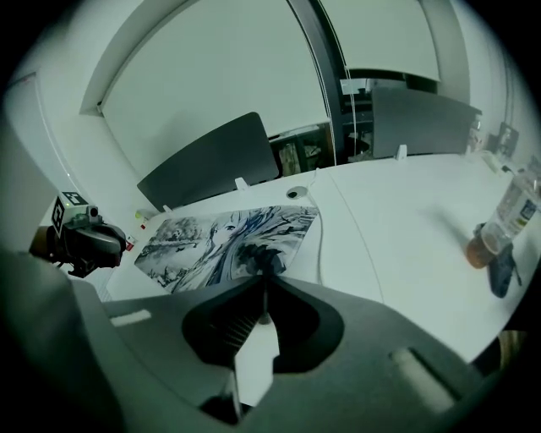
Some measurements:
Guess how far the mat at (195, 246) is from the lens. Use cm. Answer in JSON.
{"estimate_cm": 36.2}

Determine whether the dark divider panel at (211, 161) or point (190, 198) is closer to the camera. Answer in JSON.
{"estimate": "dark divider panel at (211, 161)"}

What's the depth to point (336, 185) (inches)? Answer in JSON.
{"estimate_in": 13.8}

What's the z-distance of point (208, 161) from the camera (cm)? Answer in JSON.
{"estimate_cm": 43.7}

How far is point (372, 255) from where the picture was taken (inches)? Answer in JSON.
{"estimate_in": 7.4}

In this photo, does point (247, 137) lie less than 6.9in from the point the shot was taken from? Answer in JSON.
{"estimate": false}

